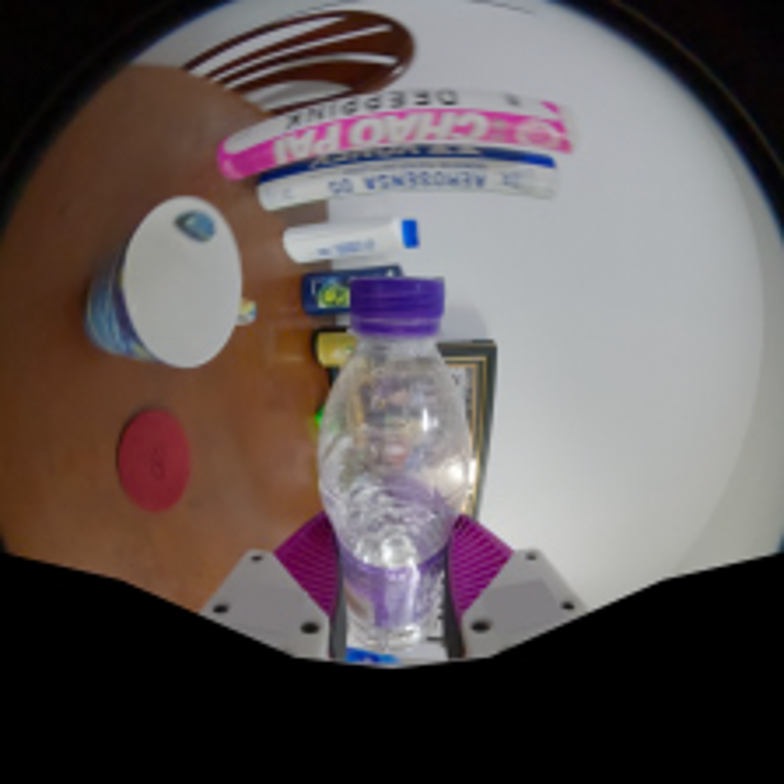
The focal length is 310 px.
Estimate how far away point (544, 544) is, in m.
0.856
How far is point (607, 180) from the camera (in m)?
0.430
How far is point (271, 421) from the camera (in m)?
0.406
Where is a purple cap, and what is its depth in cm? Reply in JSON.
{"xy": [397, 299], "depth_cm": 8.8}
